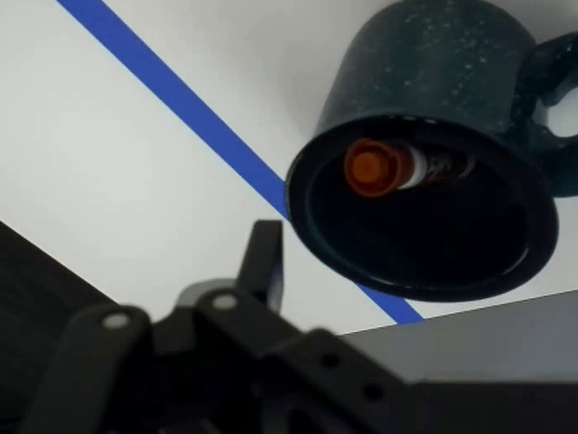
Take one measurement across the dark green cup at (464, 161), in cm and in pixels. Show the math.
True span ≈ 12.2 cm
Edges: (400, 295), (528, 32)
Span in the image = √((528 - 400)² + (295 - 32)²) = 292 px
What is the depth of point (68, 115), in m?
0.380
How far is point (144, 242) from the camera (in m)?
0.464
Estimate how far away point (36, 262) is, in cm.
231.6
